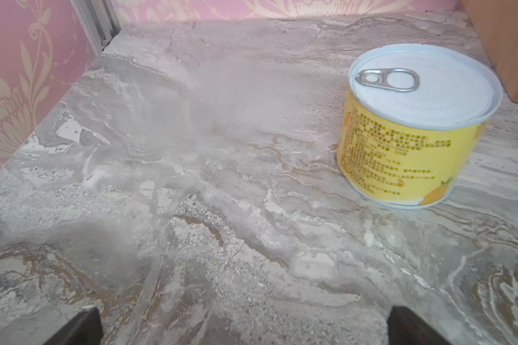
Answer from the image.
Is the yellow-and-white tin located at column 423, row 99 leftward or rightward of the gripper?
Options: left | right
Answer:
right
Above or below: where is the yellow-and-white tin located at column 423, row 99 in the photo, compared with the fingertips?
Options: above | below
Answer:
above
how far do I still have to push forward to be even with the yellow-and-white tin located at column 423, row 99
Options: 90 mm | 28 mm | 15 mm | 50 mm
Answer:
90 mm
